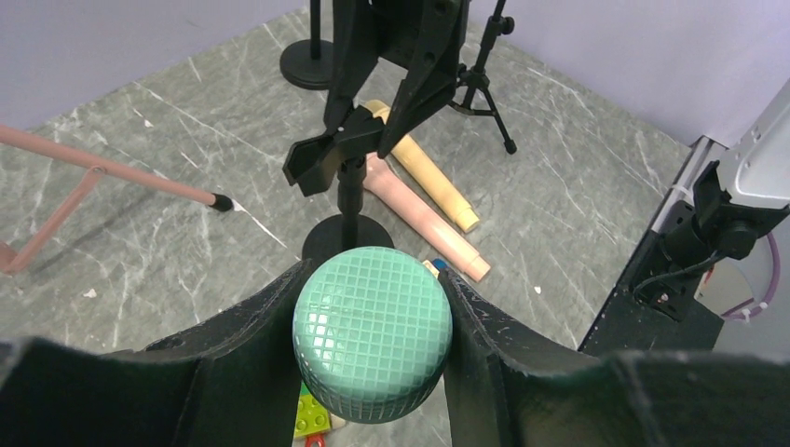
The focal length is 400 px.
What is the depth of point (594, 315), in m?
0.486
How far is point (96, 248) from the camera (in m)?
0.450
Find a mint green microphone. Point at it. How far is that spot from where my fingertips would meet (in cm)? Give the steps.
Where the fingertips would meet: pixel (377, 273), depth ≈ 14.9 cm
Mint green microphone: pixel (371, 314), depth ≈ 9.0 cm
Ahead = object depth - fingertip depth = 9.0 - 14.9 = -5.9 cm
Right of the fingertips ≈ 0.1 cm
Down from the fingertips ≈ 0.2 cm
Distance = √(ahead² + right² + down²) = √((-5.9)² + 0.1² + 0.2²) = 5.9 cm
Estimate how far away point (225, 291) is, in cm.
44.3
